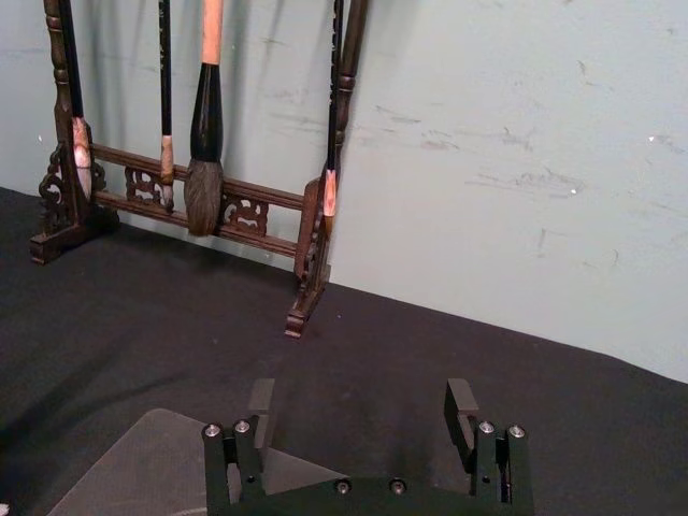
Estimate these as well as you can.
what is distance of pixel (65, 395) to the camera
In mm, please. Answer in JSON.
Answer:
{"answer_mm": 273}
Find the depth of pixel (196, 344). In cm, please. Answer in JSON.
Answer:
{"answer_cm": 33.2}
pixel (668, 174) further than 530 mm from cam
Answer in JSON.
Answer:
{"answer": false}
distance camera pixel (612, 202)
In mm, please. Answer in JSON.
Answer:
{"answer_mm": 344}
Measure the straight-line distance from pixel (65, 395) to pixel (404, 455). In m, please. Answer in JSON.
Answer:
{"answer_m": 0.224}
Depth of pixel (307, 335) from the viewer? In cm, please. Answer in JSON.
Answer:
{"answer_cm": 36.2}
